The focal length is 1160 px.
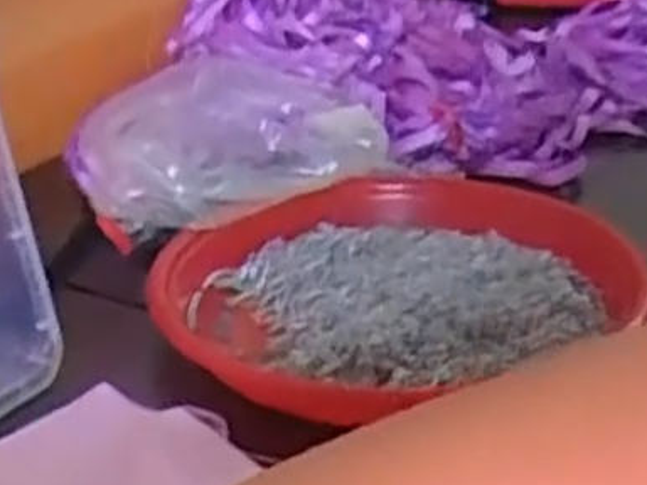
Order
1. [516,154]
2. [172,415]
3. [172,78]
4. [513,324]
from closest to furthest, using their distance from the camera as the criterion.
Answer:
[172,415] < [513,324] < [172,78] < [516,154]

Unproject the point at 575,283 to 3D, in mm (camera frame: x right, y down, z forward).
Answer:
(124, 21, 583)

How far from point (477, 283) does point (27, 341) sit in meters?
0.219

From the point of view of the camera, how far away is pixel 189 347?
51.4cm

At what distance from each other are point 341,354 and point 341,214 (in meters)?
0.140

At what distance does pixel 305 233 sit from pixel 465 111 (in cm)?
15.5

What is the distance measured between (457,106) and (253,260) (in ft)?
0.636

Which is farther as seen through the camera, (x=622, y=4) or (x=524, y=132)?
(x=622, y=4)

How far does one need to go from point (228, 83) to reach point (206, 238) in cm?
11.0

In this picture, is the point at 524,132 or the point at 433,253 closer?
the point at 433,253

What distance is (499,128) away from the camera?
2.445 ft

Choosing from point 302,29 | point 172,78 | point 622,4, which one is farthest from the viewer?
point 622,4

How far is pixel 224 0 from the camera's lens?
2.932ft

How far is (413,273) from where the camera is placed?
58.0 cm

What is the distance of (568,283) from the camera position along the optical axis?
58.1cm

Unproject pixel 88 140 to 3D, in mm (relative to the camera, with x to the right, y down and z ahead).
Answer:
(-130, -56, 635)

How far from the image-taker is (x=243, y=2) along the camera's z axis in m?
0.862

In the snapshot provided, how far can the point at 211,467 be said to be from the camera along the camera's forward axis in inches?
17.10

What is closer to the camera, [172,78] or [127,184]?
[127,184]

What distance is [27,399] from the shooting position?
0.513 m

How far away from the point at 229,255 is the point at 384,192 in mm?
96

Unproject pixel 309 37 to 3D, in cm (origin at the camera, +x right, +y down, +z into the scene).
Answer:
(-1.0, -14.3, 82.3)

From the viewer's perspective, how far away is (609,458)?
0.303 meters
